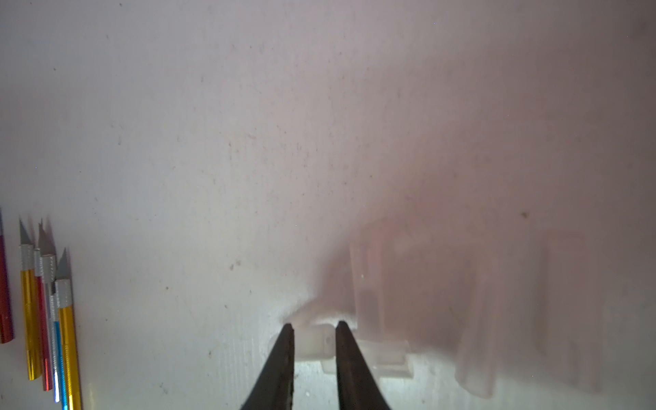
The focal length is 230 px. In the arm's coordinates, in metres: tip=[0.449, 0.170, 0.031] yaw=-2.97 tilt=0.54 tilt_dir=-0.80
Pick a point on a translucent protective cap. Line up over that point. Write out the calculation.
Translucent protective cap: at (314, 342)
Going straight down, the gripper lands at: (331, 313)
Offset right in the image ≈ -0.009 m
Offset up in the image ≈ -0.016 m
Image right, in the arm's axes = (cos(yaw), sin(yaw)) = (cos(-2.97), sin(-2.97)) = (-0.985, -0.171)
Image up, in the arm's axes = (-sin(yaw), cos(yaw)) = (0.171, -0.985)
Move = offset right × image right + offset up × image up = -0.009 × (-0.985, -0.171) + (-0.016) × (0.171, -0.985) = (0.006, 0.017) m
Target = tip + move = (0.449, 0.170) + (0.006, 0.017) = (0.455, 0.187) m
Distance to move = √(0.006² + 0.017²) = 0.018 m
Lined up before moving (within 0.02 m)? 0.018 < 0.02, so yes
